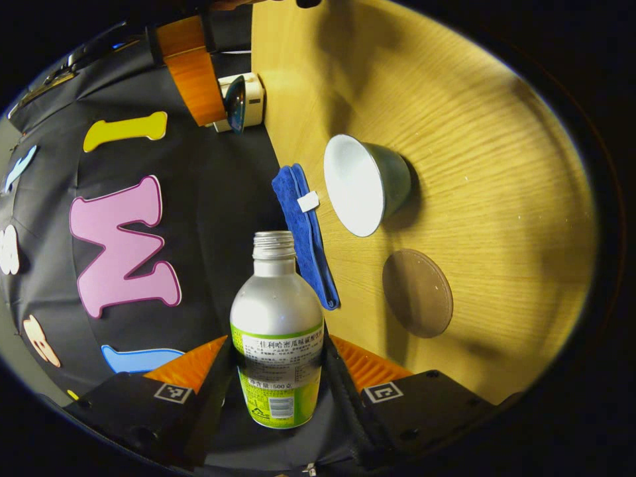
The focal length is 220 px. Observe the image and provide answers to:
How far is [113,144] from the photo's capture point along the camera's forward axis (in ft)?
1.124

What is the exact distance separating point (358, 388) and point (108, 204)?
629mm

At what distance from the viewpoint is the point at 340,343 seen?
0.118m

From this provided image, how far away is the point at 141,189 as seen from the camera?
0.382 meters

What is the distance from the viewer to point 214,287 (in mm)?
436

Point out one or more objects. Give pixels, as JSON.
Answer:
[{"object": "round brown coaster", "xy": [417, 291]}, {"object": "wooden table", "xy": [483, 172]}, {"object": "silver water bottle", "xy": [277, 311]}, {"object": "lid", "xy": [236, 102]}, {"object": "teacup", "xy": [364, 182]}]

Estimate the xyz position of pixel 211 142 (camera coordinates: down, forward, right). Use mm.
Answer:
(-324, 503, -296)

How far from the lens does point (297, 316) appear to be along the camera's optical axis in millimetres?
106

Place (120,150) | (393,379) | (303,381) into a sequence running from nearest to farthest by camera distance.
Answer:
(393,379) < (303,381) < (120,150)

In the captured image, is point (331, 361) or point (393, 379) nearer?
point (393, 379)

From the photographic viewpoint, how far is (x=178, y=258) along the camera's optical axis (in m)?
0.411

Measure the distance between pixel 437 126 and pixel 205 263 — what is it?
505 millimetres

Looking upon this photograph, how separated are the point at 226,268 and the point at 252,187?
0.823 ft

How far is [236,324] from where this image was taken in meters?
0.105

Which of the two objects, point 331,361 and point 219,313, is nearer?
point 331,361

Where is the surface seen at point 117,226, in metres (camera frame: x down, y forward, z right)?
(-0.036, 0.339, -0.476)

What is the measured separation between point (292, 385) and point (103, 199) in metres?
0.619

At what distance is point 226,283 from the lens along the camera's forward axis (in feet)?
1.477
